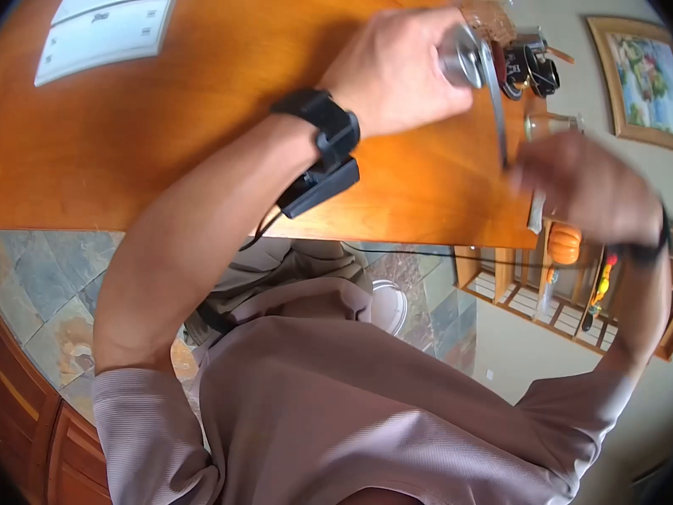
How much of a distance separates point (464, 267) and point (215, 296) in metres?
1.598

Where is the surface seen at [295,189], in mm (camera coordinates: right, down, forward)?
(-30, -46, 187)

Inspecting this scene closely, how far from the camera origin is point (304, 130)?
0.460 ft

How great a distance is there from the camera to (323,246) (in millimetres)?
455

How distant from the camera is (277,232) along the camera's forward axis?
0.729ft

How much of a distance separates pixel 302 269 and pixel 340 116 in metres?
0.297

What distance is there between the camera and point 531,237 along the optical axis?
1.721ft

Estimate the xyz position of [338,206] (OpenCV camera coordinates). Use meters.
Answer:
(0.002, -0.044, 0.245)

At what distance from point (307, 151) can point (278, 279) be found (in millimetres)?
263

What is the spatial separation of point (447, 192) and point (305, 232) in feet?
0.666

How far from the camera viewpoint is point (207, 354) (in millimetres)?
327

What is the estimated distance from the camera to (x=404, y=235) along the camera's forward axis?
0.974 ft

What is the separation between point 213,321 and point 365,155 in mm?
294

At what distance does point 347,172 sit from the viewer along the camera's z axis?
7.77 inches

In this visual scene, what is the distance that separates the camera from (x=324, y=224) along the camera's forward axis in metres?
0.242

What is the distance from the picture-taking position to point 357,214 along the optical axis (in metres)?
0.257

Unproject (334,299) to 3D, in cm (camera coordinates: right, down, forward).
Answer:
(-0.2, 7.7, 41.5)
